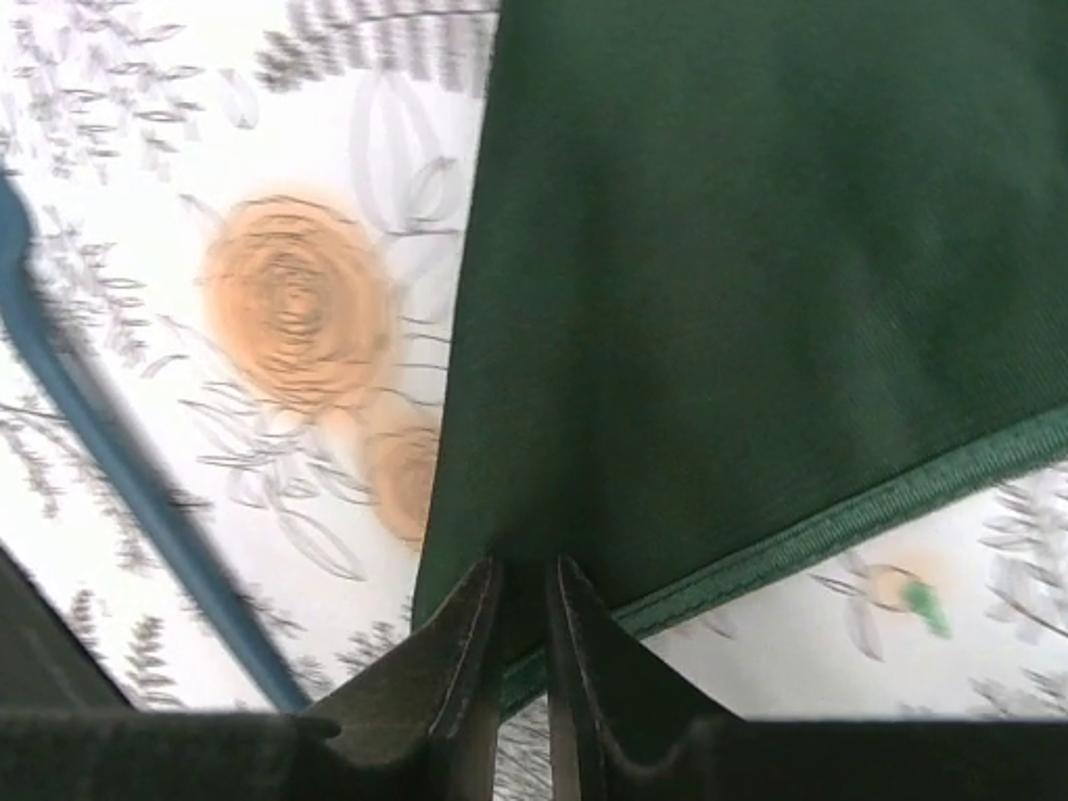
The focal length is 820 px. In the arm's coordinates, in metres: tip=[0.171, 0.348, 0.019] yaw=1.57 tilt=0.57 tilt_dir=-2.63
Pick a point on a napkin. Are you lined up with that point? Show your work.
Napkin: at (805, 254)
Spot straight below the gripper: (523, 577)
Offset right in the image ≈ 0.042 m
Offset up in the image ≈ 0.058 m
Image right, in the arm's axes = (cos(yaw), sin(yaw)) = (cos(1.57), sin(1.57)) = (0.001, 1.000)
Image up, in the arm's axes = (-sin(yaw), cos(yaw)) = (-1.000, 0.001)
Move = offset right · image right + offset up · image up = 0.042 · (0.001, 1.000) + 0.058 · (-1.000, 0.001) = (-0.058, 0.042) m
Target = tip + move = (0.171, 0.348) + (-0.058, 0.042) = (0.113, 0.390) m
Distance to move = √((-0.058)² + 0.042²) = 0.072 m
Lined up (within 0.02 m)? 0.072 ≥ 0.02, so no
